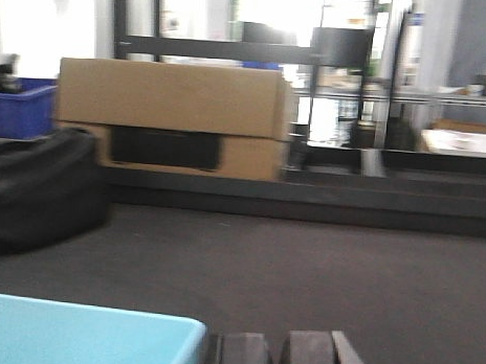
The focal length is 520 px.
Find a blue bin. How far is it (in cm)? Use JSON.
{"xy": [2, 114], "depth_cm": 157.9}
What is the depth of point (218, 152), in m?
1.03
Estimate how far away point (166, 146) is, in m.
1.03
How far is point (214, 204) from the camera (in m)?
1.05
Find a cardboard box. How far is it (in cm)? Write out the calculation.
Position in the image: (242, 106)
Endpoints: (169, 171), (177, 64)
Apparent span = sqrt((177 - 169)^2 + (171 - 64)^2) = 107 px
Real span: about 20.5 cm
Distance = focal length * real span / apparent span = 520 * 20.5 / 107 = 99.6 cm
